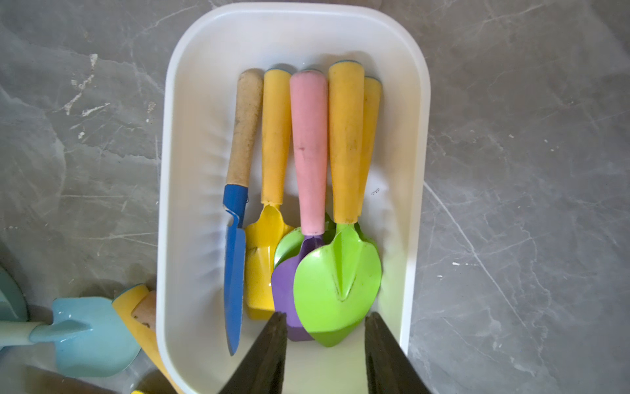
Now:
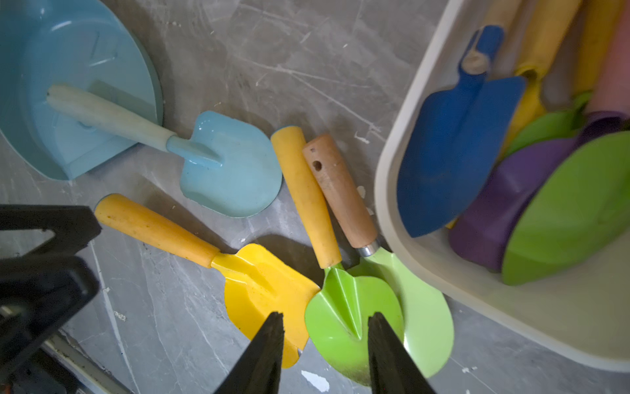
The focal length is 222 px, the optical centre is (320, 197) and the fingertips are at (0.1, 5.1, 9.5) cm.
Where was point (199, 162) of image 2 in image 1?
[69, 337]
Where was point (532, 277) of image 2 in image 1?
[341, 336]
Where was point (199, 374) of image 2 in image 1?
out of view
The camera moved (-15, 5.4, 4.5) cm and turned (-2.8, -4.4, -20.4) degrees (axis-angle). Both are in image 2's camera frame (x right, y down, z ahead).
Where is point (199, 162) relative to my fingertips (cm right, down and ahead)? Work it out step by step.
Same point in image 1: (69, 337)
Lens distortion: small
Corrected for the turn = (69, 337) rotated by (2.8, 4.4, 20.4) degrees = (82, 229)
Shift in x = 82 - 199 = -117 px
Pixels from centre = 82 - 320 = -238 px
Depth = (focal length * move right - pixels from centre * move ahead) / shift = (222 * (-15) - (-238) * 4.5) / (-117) = (-3330 - (-1071)) / (-117) = -2259 / (-117) = 19.3 cm
Right of the camera: about -10.6 cm
Down from the camera: about -2.9 cm
Offset = (right, down, depth) - fingertips = (-10.6, -2.9, 19.3) - (0.1, 5.1, 9.5) = (-10.7, -8.0, 9.8) cm
Would closing now pinch that exact spot? no
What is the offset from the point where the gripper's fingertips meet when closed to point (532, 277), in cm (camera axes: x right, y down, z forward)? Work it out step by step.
Same point in image 1: (341, 336)
Lens distortion: small
Corrected for the turn = (341, 336) rotated by (2.8, 4.4, 20.4) degrees = (310, 323)
Shift in x = 310 - 532 = -222 px
Pixels from centre = 310 - 320 = -10 px
Depth = (focal length * move right - pixels from centre * move ahead) / shift = (222 * (-15) - (-10) * 4.5) / (-222) = (-3330 - (-45)) / (-222) = -3285 / (-222) = 14.8 cm
Right of the camera: about 14.1 cm
Down from the camera: about 5.0 cm
Offset = (right, down, depth) - fingertips = (14.1, 5.0, 14.8) - (0.1, 5.1, 9.5) = (14.0, -0.1, 5.3) cm
Would closing now pinch that exact spot? no
